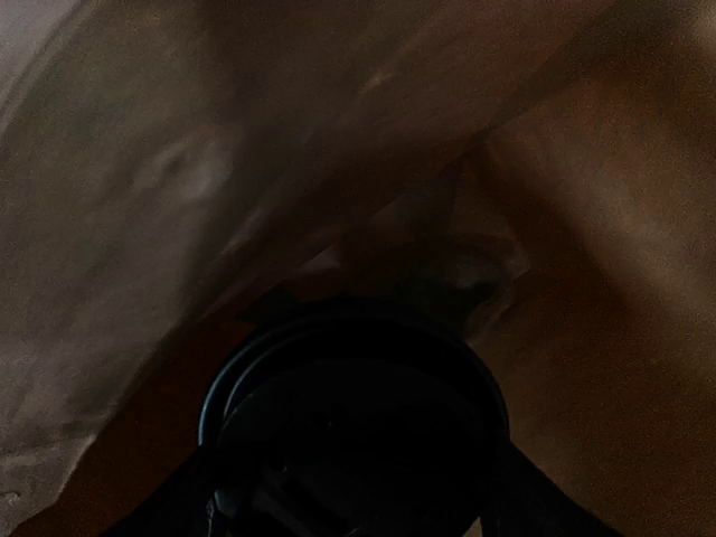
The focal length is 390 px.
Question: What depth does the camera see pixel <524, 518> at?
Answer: The camera is separated from pixel <524, 518> by 2.5 in.

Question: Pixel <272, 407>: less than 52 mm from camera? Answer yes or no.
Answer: No.

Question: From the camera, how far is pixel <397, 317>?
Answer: Relative to the camera, pixel <397, 317> sits at a depth of 3.6 in.

